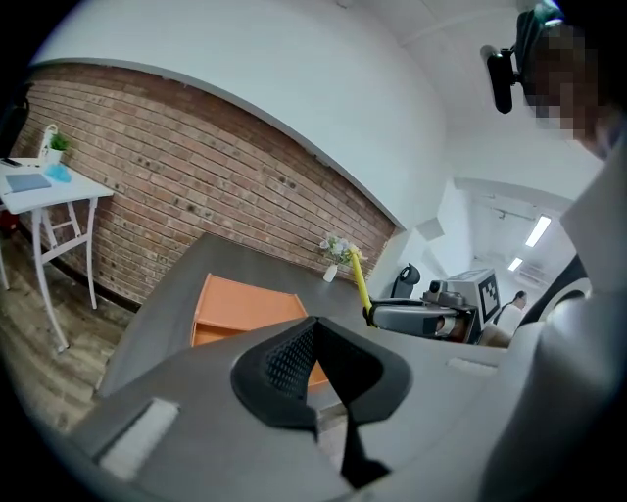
Depth reading at the counter at column 187, row 285? Round it. It may not be in the frame, in which case answer 'unknown'.
Answer:
31 cm
Estimate the true distance between point column 178, row 225 and point column 307, row 297. Round it.
Answer:
76 cm
Measure the straight-line distance from point column 273, row 216 to point column 415, row 287. Round it.
Answer:
227 cm
